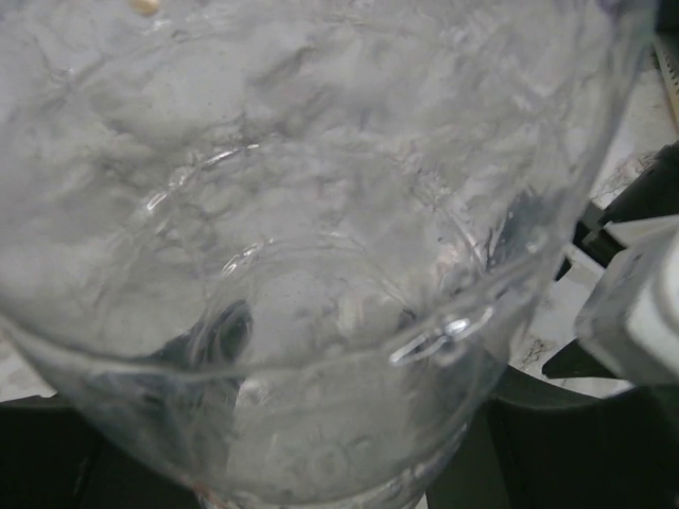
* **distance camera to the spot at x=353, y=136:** 15.5 inches
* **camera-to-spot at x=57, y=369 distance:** 11.3 inches
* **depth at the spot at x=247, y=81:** 15.8 inches
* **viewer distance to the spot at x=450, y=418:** 3.4 inches
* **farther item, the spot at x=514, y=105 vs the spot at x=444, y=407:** The spot at x=514, y=105
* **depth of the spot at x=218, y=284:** 12.8 inches
